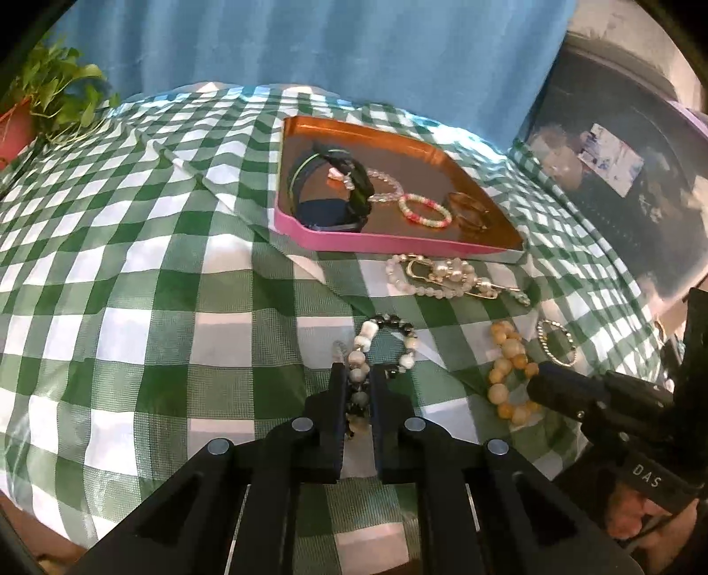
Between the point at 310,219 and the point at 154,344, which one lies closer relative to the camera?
the point at 154,344

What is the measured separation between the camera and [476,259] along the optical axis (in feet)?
0.73

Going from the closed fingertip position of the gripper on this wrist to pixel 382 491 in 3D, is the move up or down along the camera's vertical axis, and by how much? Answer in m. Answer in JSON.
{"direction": "down", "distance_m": 0.052}

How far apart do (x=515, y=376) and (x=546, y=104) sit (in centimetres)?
75.8

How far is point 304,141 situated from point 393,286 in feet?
0.79

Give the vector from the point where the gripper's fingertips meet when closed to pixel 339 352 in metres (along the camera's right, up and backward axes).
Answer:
(-0.008, 0.007, -0.010)

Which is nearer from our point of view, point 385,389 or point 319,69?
point 385,389

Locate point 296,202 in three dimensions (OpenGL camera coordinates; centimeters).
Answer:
(-3.7, 6.2, -16.4)

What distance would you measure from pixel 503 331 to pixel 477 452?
124mm

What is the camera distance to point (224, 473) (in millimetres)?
55

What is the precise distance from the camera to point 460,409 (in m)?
0.14

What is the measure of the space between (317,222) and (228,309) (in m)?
0.08

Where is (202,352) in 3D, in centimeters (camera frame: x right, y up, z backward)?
(-7.5, -2.6, -11.7)

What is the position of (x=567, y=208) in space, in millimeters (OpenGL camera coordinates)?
(479, 204, -448)

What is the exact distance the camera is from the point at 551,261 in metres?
0.28

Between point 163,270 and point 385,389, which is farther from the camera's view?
point 163,270

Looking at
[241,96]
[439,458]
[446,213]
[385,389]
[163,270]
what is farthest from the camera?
[241,96]

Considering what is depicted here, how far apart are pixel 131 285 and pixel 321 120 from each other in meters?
0.32

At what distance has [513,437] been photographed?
131 mm

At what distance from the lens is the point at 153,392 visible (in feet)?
0.32

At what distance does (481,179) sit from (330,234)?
345mm

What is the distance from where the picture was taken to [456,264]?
19.5 cm

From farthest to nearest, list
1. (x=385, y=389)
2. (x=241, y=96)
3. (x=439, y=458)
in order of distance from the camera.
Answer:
(x=241, y=96)
(x=385, y=389)
(x=439, y=458)

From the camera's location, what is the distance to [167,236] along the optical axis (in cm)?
14.8

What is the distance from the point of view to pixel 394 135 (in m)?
0.35

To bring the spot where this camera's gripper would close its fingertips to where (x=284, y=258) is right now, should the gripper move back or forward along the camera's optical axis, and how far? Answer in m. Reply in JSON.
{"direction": "forward", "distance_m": 0.036}

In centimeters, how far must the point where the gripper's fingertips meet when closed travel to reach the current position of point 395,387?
2.6
